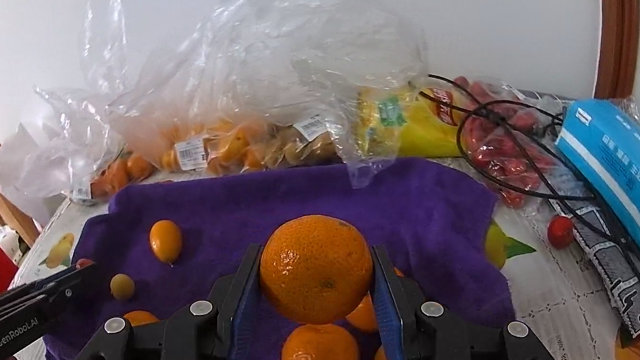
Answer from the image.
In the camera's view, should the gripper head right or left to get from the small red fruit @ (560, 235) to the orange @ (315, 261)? left
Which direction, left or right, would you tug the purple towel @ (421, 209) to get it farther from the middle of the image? right
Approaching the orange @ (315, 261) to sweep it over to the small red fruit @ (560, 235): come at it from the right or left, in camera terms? left
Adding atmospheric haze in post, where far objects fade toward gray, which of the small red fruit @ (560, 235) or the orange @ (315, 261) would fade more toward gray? the small red fruit
